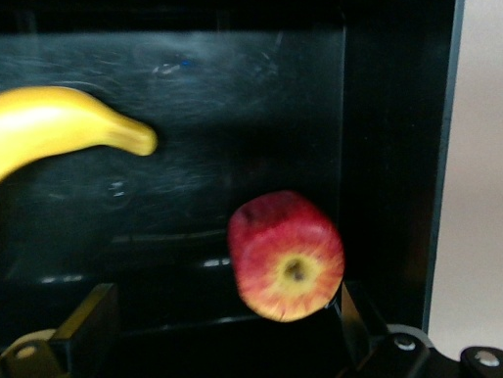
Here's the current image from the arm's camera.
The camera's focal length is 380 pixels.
If I put my fingers on the left side of the banana, from the camera's view, are they between the banana and the red apple?
no
If you subtract the horizontal image position of the banana from that of the red apple, measured from the left edge, is the result positive?
yes
If you slide a card upward over the picture from the bottom, which of the red apple or the banana disappears sooner?
the red apple
